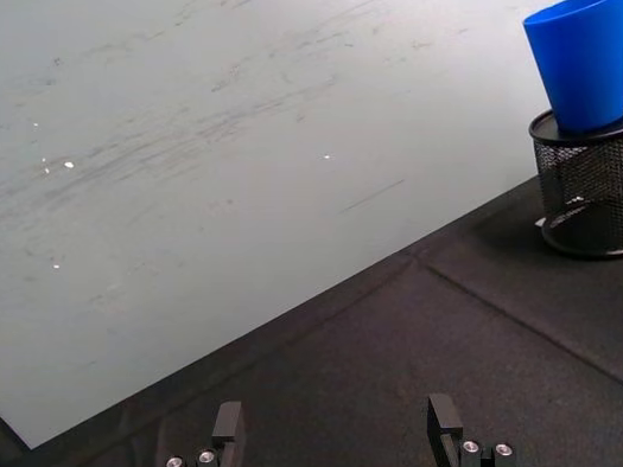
What depth does the camera see point (39, 306) at, in inches? Answer: 25.1
What depth does the camera see point (113, 180) at, in inches? Answer: 24.2
What depth does the camera see point (305, 286) at, in inches? Answer: 29.4
